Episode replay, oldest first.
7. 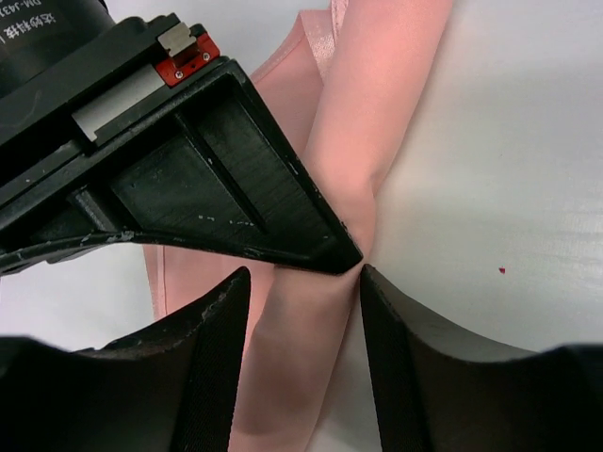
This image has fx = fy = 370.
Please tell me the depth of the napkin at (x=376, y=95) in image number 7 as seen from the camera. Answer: Around 5 in.
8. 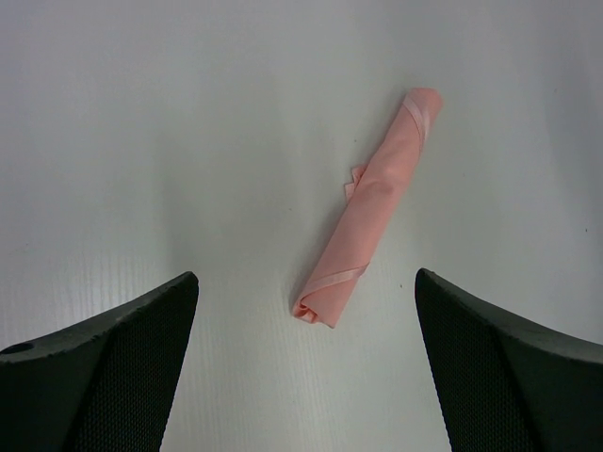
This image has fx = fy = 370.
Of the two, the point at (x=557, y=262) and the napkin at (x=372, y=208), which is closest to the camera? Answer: The napkin at (x=372, y=208).
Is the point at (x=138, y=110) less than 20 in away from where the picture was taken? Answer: Yes.
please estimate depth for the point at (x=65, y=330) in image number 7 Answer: Around 12 in.
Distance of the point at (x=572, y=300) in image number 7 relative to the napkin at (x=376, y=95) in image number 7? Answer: Around 4 in.
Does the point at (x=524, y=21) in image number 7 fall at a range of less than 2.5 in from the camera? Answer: No.
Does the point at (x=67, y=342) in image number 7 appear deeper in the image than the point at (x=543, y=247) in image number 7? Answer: Yes.
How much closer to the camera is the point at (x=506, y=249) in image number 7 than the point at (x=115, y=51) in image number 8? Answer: 7 in.
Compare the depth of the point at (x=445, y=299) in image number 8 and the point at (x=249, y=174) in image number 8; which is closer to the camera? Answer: The point at (x=445, y=299) in image number 8.
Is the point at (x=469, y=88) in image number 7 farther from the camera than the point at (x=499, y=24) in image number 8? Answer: No.
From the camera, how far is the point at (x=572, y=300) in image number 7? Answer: Around 4 in.
